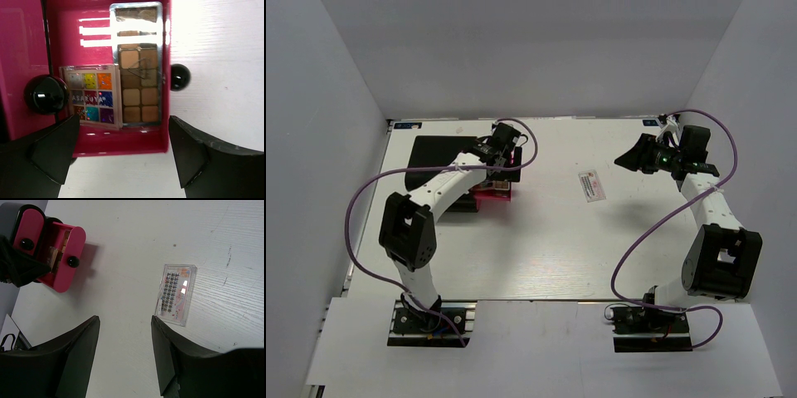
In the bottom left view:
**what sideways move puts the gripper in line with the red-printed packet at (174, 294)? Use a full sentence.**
With respect to the gripper tips, the lateral displacement of the red-printed packet at (174, 294) is 9.2 centimetres to the right.

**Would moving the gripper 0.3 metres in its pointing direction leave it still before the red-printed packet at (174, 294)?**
no

